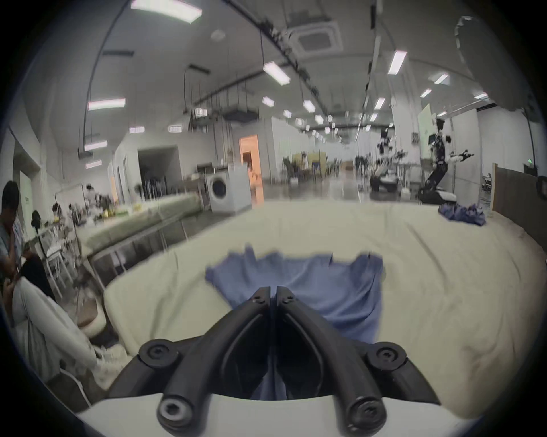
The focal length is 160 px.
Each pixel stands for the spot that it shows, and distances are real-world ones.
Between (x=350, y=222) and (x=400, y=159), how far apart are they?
3.966 meters

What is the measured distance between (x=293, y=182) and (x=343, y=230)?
607.9cm

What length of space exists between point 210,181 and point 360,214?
267.9 centimetres

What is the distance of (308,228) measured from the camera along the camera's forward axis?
2.125ft

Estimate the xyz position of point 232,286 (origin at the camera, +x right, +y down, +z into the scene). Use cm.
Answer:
(-9.4, 15.3, 34.1)

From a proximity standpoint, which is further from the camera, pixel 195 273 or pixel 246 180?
pixel 246 180

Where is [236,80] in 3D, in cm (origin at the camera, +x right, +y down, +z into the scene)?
(-163.2, -617.1, 530.9)

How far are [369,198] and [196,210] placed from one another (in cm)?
325.3

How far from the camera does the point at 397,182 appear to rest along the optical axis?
3.219 m

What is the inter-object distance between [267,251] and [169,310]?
33.0cm

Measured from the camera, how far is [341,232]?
568 mm

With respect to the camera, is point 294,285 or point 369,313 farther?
point 294,285

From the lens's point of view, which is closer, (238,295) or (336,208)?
(238,295)

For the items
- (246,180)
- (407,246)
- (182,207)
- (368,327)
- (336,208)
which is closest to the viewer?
(368,327)

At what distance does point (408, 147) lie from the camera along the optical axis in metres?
4.027

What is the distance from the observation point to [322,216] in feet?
2.514

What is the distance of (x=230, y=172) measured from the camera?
2539mm

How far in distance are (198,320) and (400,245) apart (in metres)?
0.584

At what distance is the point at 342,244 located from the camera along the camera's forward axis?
48.3 centimetres

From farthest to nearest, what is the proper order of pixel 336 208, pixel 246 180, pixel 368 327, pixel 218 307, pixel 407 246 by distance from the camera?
pixel 246 180 > pixel 336 208 > pixel 407 246 > pixel 218 307 > pixel 368 327

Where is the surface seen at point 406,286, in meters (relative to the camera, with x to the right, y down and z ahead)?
(0.292, 0.146, 0.254)

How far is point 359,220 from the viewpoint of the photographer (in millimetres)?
666

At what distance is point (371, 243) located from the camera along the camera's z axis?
1.509 feet
